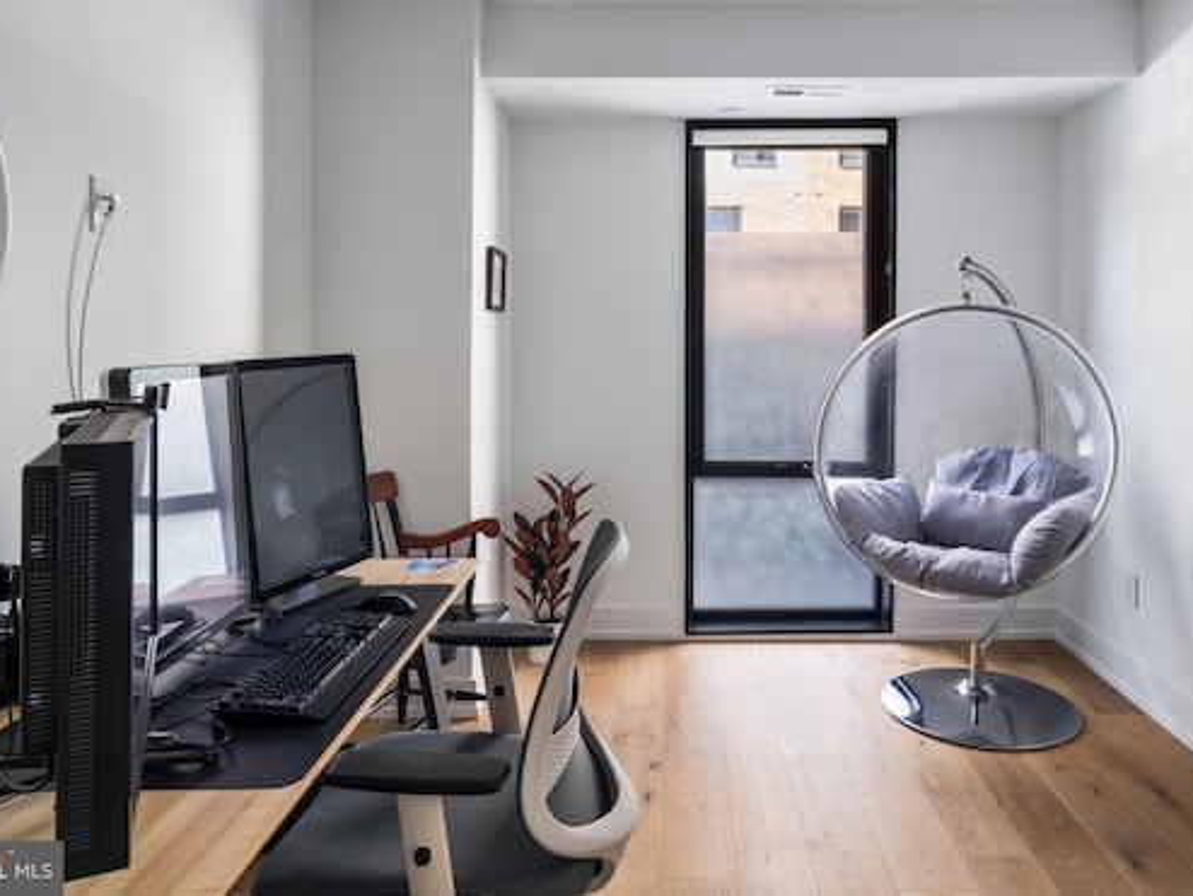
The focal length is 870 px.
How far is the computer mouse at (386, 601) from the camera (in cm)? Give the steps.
Endpoints: (361, 600), (417, 607)
Actual span: about 12.2 cm
Span in the image = sqrt((417 - 361)^2 + (607 - 600)^2) = 56 px
Distance from the camera = focal length * actual span / span in the image = 870 * 12.2 / 56 = 189.5 cm
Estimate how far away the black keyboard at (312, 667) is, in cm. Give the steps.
Endpoints: (217, 710), (408, 620)
Actual span: about 35.8 cm
Span in the image = sqrt((408 - 217)^2 + (710 - 620)^2) = 211 px
Distance from the camera = focal length * actual span / span in the image = 870 * 35.8 / 211 = 147.6 cm
